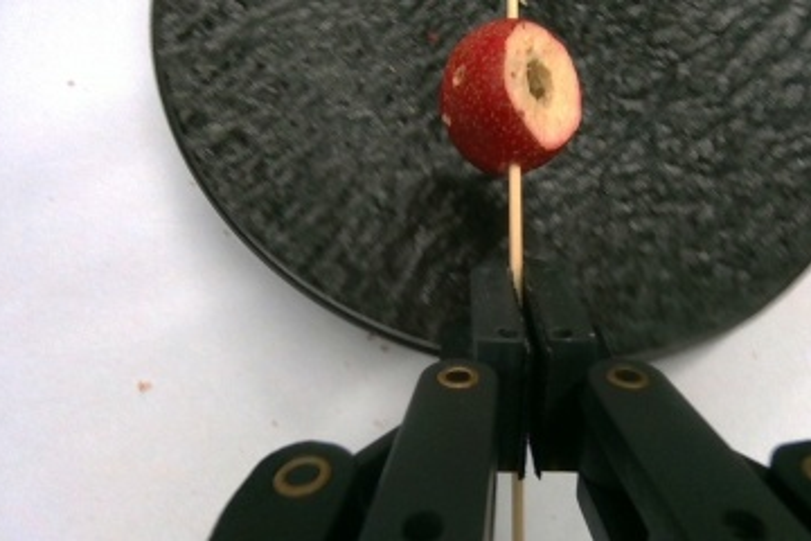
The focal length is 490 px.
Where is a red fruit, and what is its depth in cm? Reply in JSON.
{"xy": [494, 95], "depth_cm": 8.9}
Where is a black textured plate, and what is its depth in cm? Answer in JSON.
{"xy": [717, 170], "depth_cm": 14.5}
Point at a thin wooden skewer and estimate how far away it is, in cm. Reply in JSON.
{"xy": [512, 222], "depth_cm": 9.9}
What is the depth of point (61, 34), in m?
0.15
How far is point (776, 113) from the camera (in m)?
0.15
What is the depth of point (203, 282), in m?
0.13
